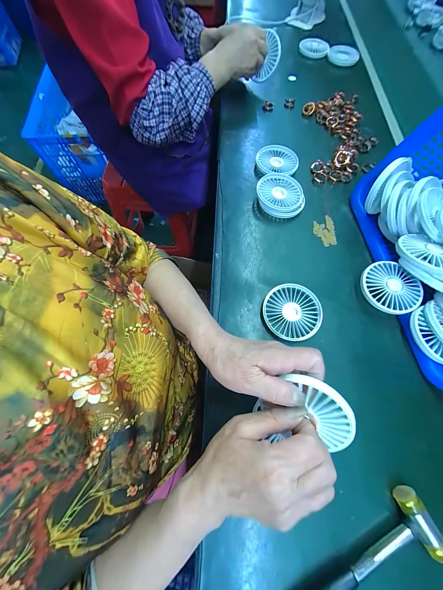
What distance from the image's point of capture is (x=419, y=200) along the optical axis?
32.6cm

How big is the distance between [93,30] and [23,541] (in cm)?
61.4

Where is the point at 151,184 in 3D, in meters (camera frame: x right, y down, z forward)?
(-0.217, -0.341, 0.655)

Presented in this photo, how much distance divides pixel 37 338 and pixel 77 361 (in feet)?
0.104

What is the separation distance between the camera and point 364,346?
0.331 m

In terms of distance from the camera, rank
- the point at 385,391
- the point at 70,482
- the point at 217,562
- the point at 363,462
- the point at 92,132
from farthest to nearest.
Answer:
1. the point at 92,132
2. the point at 385,391
3. the point at 363,462
4. the point at 217,562
5. the point at 70,482

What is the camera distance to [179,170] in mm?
643

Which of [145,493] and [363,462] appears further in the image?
[363,462]

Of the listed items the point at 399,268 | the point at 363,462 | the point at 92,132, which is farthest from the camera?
the point at 92,132

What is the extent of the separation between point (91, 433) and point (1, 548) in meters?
0.064

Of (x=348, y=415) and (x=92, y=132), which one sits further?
(x=92, y=132)

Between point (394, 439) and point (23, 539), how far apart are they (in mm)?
386

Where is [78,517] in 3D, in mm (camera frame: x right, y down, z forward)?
(-104, 162, 155)

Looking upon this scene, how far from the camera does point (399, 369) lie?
31.1 centimetres

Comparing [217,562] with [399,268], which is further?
[399,268]

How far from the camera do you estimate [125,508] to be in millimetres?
184

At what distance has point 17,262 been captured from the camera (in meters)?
0.149

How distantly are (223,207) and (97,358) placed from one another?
351 millimetres

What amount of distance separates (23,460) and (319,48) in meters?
1.083

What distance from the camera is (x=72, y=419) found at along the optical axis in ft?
0.507

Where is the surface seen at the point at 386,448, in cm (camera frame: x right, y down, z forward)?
(21.8, 20.3, 28.1)

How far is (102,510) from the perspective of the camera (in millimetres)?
167

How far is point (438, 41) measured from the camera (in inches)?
28.64
